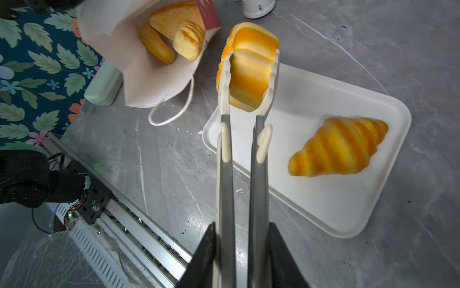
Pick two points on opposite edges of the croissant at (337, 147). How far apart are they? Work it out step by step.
Physical size ≈ 7.7 cm
Opposite edges: (335, 117), (340, 173)
Apparent size = √((340 − 335)² + (173 − 117)²) = 56 px
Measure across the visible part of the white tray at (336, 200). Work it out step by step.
Physical size ≈ 22.6 cm
Opposite edges: (307, 219), (348, 83)
Apparent size = √((348 − 307)² + (219 − 83)²) = 142 px
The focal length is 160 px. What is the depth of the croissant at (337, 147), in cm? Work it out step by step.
Depth = focal length × physical size / apparent size = 160 × 7.7 / 56 = 22.0 cm
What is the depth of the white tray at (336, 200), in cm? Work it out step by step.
Depth = focal length × physical size / apparent size = 160 × 22.6 / 142 = 25.5 cm
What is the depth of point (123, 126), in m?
0.443
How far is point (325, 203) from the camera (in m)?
0.243
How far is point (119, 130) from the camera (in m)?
0.442
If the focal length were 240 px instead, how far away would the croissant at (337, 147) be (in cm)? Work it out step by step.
Depth = focal length × physical size / apparent size = 240 × 7.7 / 56 = 33.0 cm
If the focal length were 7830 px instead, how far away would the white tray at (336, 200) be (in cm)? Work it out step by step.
Depth = focal length × physical size / apparent size = 7830 × 22.6 / 142 = 1246.2 cm
